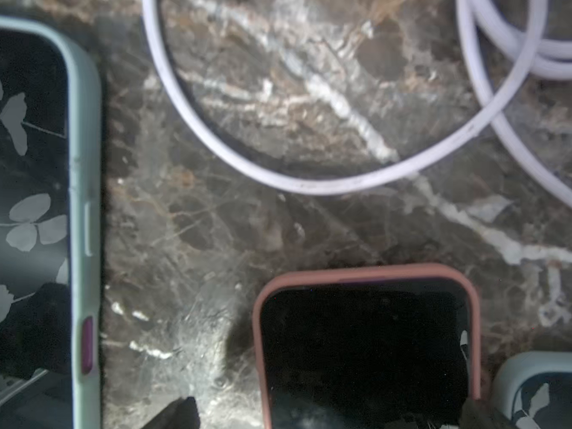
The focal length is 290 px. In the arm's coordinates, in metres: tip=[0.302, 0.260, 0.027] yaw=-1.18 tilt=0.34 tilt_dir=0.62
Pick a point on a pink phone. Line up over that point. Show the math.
Pink phone: at (368, 338)
Spot straight below the gripper: (329, 396)
Offset right in the picture: about 0.013 m
Offset up in the picture: about 0.021 m
Picture right, in the arm's axes = (cos(yaw), sin(yaw)) = (cos(-1.18), sin(-1.18)) = (0.381, -0.925)
Picture up, in the arm's axes = (-sin(yaw), cos(yaw)) = (0.925, 0.381)
Move = offset right * picture right + offset up * picture up = 0.013 * (0.381, -0.925) + 0.021 * (0.925, 0.381) = (0.024, -0.004) m
New position = tip + move = (0.302, 0.260) + (0.024, -0.004) = (0.326, 0.256) m
Distance to move = sqrt(0.024^2 + (-0.004)^2) = 0.024 m
Already lined up (within 0.02 m)? 0.024 >= 0.02, so no
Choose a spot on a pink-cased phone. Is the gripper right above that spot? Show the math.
Pink-cased phone: at (422, 271)
Spot straight below the gripper: (329, 396)
Offset right in the picture: about 0.030 m
Offset up in the picture: about 0.043 m
Picture right, in the arm's axes = (cos(yaw), sin(yaw)) = (cos(-1.18), sin(-1.18)) = (0.381, -0.925)
Picture up, in the arm's axes = (-sin(yaw), cos(yaw)) = (0.925, 0.381)
Move = offset right * picture right + offset up * picture up = 0.030 * (0.381, -0.925) + 0.043 * (0.925, 0.381) = (0.051, -0.011) m
New position = tip + move = (0.302, 0.260) + (0.051, -0.011) = (0.353, 0.249) m
Distance to move = sqrt(0.051^2 + (-0.011)^2) = 0.052 m
Lined up (within 0.02 m)? 0.052 >= 0.02, so no
